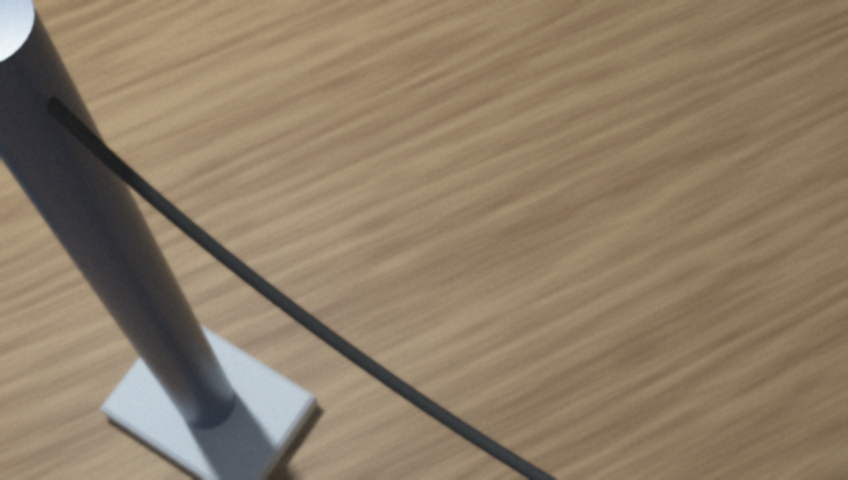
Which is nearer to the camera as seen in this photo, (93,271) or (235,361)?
(93,271)

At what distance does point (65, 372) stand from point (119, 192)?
0.25m

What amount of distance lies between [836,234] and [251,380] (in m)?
0.31

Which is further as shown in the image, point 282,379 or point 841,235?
point 841,235

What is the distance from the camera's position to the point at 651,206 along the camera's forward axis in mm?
605

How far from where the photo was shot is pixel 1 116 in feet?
0.94

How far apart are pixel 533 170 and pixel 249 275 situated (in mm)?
319

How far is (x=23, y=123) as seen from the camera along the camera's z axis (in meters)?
0.29

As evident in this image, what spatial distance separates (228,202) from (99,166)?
28.1 cm

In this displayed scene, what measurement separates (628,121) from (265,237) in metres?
0.21

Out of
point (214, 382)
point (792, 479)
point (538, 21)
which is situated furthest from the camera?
point (538, 21)

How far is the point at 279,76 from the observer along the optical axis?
0.64 metres

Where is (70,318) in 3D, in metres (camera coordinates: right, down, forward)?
(-0.179, 0.040, 0.581)

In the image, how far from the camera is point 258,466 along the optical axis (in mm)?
533

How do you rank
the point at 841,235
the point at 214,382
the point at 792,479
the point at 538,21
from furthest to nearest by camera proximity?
1. the point at 538,21
2. the point at 841,235
3. the point at 792,479
4. the point at 214,382

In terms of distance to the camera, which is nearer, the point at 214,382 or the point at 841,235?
the point at 214,382

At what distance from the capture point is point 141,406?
1.789 feet

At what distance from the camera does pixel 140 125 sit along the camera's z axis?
0.63 metres

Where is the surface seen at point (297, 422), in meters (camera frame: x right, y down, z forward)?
(-0.060, 0.086, 0.543)

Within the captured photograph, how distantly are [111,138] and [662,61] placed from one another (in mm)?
307

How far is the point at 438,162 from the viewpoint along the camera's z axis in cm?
61.7

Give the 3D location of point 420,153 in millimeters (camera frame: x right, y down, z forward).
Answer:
(-2, -47, 619)

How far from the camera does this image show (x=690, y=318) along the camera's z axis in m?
0.58
